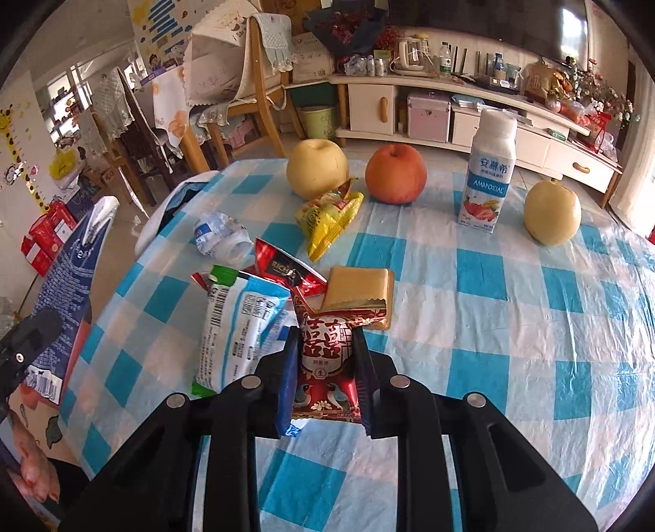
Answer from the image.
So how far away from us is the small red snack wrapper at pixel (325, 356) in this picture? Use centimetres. The small red snack wrapper at pixel (325, 356) is at a depth of 10.7 centimetres.
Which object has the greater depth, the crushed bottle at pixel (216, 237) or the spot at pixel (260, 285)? Looking at the crushed bottle at pixel (216, 237) and the spot at pixel (260, 285), the one further back is the crushed bottle at pixel (216, 237).
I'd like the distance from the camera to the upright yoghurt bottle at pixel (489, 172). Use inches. The range from the camera to the upright yoghurt bottle at pixel (489, 172) is 7.9 inches.
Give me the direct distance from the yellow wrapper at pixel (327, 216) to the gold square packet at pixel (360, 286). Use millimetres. Between the yellow wrapper at pixel (327, 216) and the gold square packet at pixel (360, 286), the distance is 75 millimetres.
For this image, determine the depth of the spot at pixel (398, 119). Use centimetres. The spot at pixel (398, 119) has a depth from the camera of 115.4 centimetres.
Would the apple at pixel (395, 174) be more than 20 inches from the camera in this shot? no
